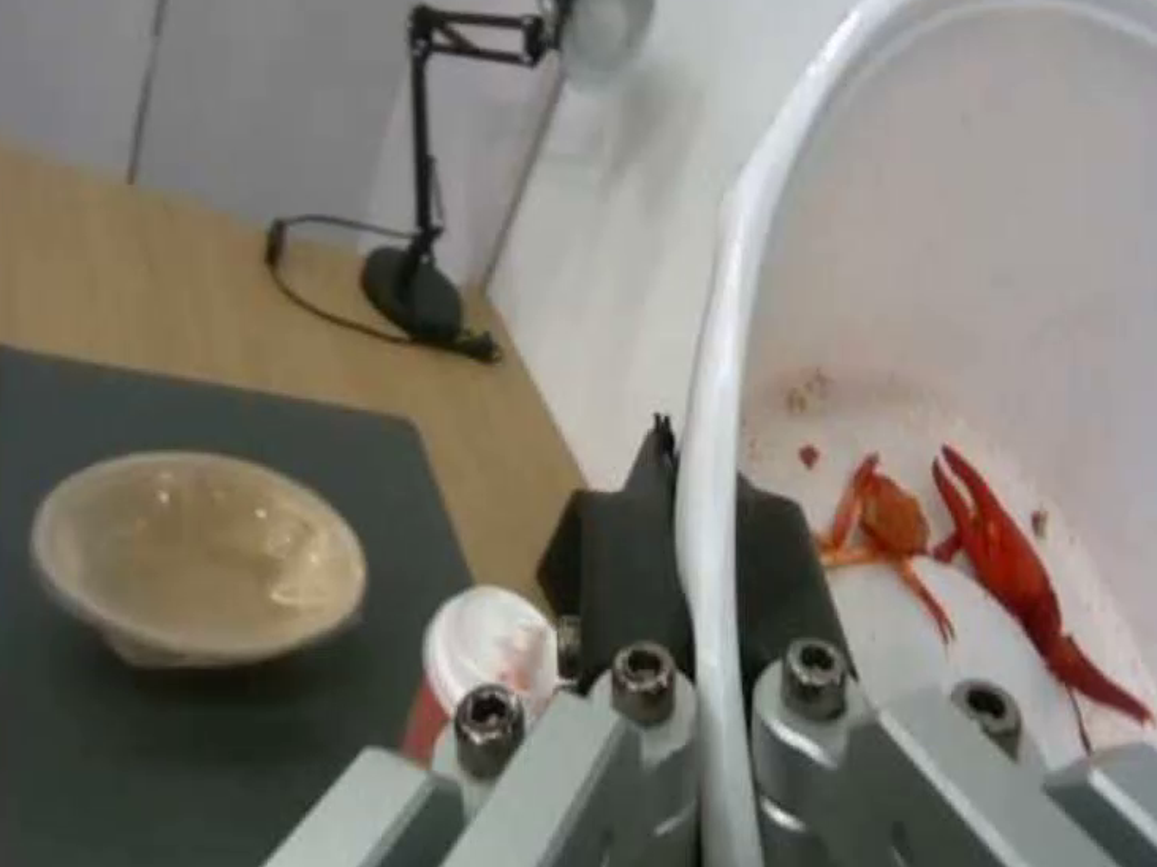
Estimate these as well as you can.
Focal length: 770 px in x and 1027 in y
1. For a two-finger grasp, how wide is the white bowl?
around 15 centimeters
